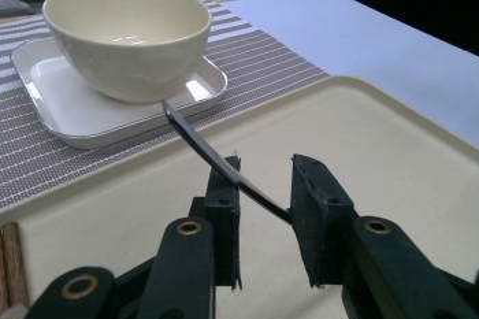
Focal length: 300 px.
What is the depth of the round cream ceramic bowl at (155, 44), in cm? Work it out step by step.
Real span: about 9.7 cm
Edges: (62, 51), (203, 51)
Apparent span = 203 - 62 = 141 px
Depth = focal length * real span / apparent span = 300 * 9.7 / 141 = 20.6 cm
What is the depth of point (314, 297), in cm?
16.0
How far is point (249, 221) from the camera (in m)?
0.187
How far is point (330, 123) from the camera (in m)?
0.267
